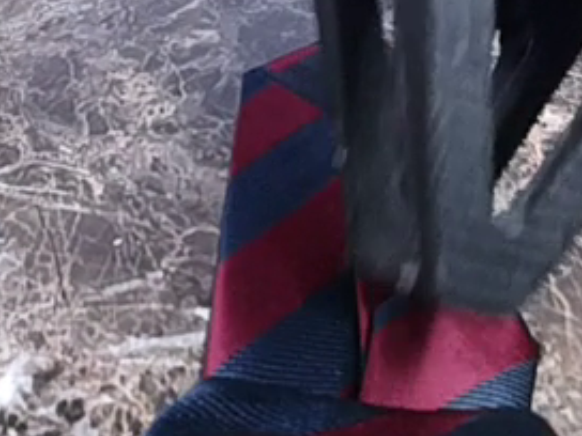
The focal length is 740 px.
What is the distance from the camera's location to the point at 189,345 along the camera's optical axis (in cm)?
14.8

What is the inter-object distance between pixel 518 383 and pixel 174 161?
105mm

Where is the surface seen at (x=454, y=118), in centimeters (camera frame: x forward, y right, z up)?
(9.3, 2.1, 1.3)

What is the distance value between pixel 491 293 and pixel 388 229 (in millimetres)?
38

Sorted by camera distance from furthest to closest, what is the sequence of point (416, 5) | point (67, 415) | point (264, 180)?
point (264, 180) > point (67, 415) > point (416, 5)

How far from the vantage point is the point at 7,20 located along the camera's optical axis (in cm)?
24.3

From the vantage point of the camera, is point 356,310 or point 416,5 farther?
point 356,310

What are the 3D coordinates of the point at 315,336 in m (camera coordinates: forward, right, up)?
(0.144, 0.005, -0.023)

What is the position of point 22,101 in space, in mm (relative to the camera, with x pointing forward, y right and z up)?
(207, -80, 34)

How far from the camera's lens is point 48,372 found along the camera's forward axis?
0.458ft

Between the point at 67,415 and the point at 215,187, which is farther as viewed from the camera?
the point at 215,187

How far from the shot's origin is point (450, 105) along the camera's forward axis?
0.09 metres

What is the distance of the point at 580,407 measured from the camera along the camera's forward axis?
0.14 meters

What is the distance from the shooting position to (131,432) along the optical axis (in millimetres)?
131

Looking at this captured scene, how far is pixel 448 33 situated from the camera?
9.0 centimetres

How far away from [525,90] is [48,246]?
11.1 cm

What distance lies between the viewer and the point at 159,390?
0.457ft

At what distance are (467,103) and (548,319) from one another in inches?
3.29

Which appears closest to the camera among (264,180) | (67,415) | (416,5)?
(416,5)

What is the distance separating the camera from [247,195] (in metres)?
0.18

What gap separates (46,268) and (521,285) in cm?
10.6

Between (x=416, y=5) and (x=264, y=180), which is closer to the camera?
(x=416, y=5)
